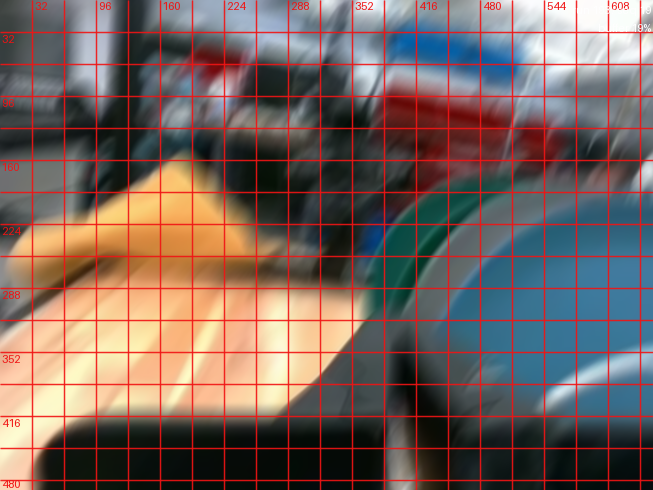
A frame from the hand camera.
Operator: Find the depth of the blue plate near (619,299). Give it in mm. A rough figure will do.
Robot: 240
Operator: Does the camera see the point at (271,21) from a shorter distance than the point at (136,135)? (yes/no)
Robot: No
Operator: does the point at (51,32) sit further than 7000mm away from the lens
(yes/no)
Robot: No
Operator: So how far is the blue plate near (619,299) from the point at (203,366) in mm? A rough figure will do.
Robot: 380
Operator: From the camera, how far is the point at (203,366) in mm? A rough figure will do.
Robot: 458
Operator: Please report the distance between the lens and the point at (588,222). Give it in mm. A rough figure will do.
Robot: 238
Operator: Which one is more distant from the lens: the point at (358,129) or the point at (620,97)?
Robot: point at (620,97)
